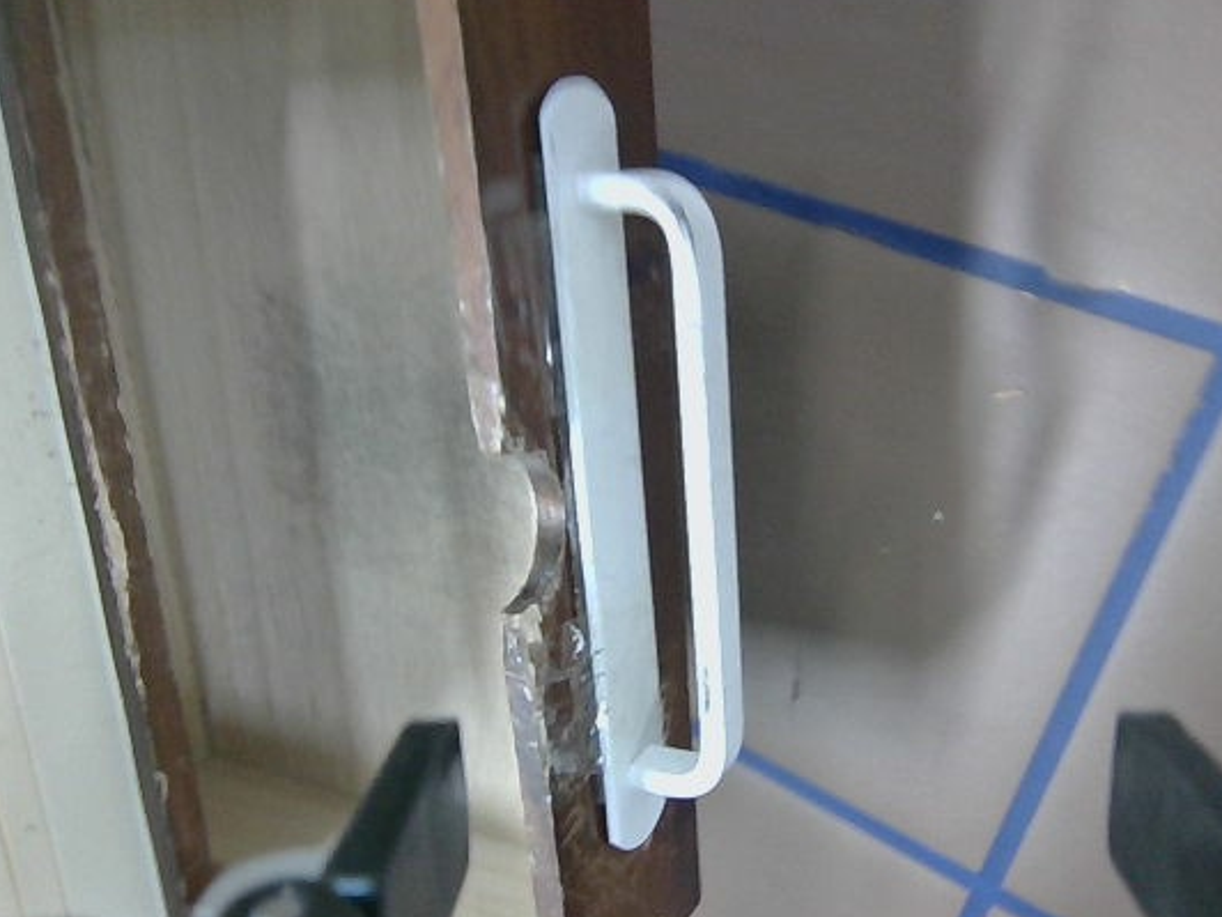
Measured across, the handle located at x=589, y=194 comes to 38 mm.
